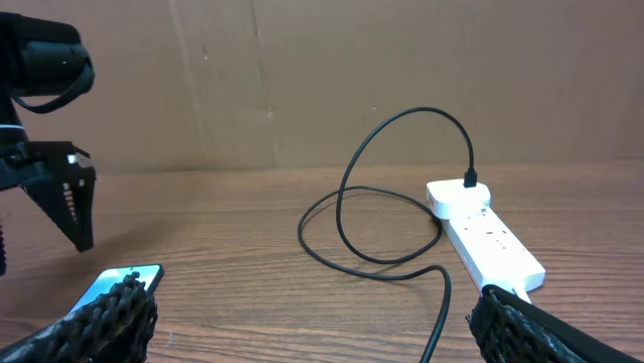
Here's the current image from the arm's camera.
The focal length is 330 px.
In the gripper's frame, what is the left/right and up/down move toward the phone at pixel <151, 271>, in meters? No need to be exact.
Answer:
0.20 left, 0.19 down
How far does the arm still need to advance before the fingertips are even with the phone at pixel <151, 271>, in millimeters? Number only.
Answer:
231
